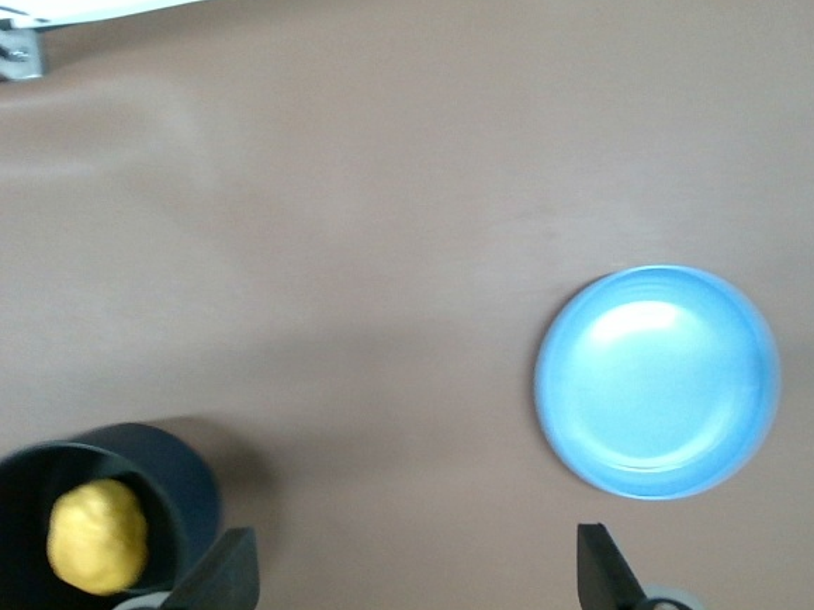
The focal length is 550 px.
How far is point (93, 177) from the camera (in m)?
0.462
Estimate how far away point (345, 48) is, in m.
0.457
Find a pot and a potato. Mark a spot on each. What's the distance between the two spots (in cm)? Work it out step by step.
Pot: pixel (169, 474), depth ≈ 41.7 cm
Potato: pixel (97, 536), depth ≈ 42.9 cm
Difference across the image ≈ 8.3 cm
Depth difference = 42.9 - 41.7 = 1.2 cm
Straight-line distance = √(difference across the image² + depth difference²) = √(8.3² + 1.2²) = 8.4 cm
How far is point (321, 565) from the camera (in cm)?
48.2
